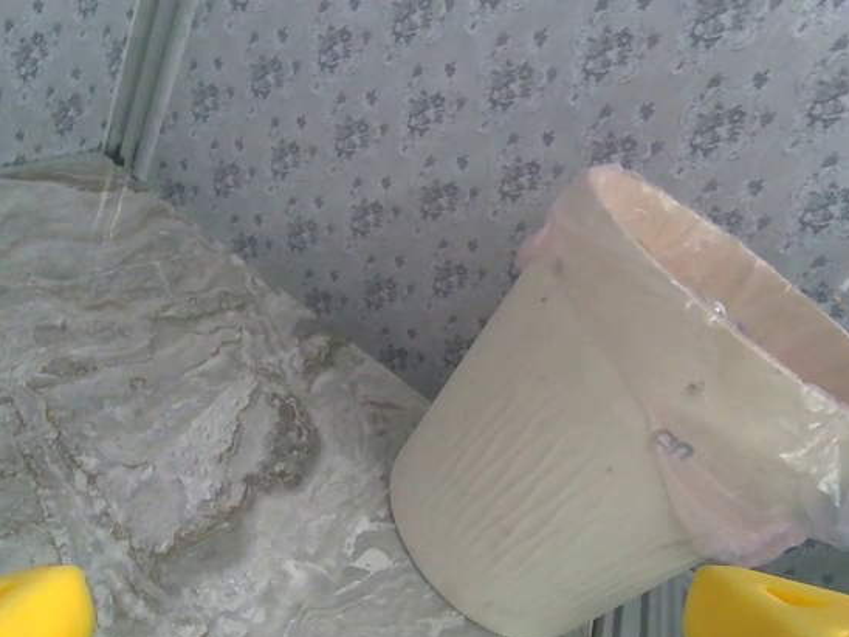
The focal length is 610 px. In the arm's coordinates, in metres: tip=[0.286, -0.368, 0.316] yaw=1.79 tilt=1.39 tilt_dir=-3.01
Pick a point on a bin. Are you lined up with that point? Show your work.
Bin: pixel (651, 414)
Spot straight below the gripper: below the image
Error right in the image ≈ 0.193 m
Error up in the image ≈ 0.202 m
Image right, in the arm's axes = (cos(yaw), sin(yaw)) = (cos(1.79), sin(1.79)) = (-0.217, 0.976)
Image up, in the arm's axes = (-sin(yaw), cos(yaw)) = (-0.976, -0.217)
Move = error right * image right + error up * image up = 0.193 * (-0.217, 0.976) + 0.202 * (-0.976, -0.217) = (-0.239, 0.145) m
Target = tip + move = (0.286, -0.368) + (-0.239, 0.145) = (0.047, -0.223) m
Length of the move = sqrt((-0.239)^2 + 0.145^2) = 0.280 m
Lined up (within 0.02 m)? 0.280 >= 0.02, so no
